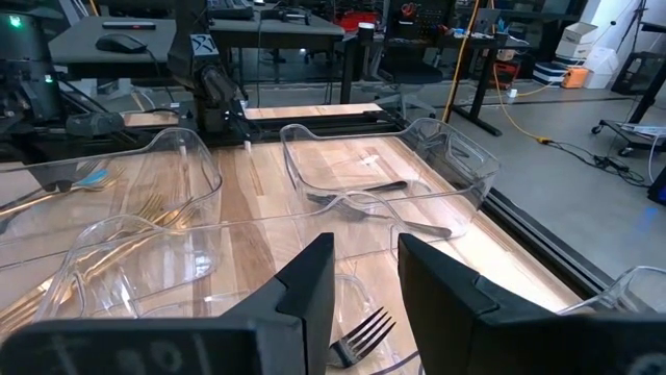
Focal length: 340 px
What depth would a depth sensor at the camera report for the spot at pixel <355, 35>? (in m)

2.373 m

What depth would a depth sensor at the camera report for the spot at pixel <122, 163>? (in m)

0.539 m

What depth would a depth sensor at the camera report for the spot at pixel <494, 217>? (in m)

0.486 m

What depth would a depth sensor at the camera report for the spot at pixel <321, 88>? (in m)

3.680 m

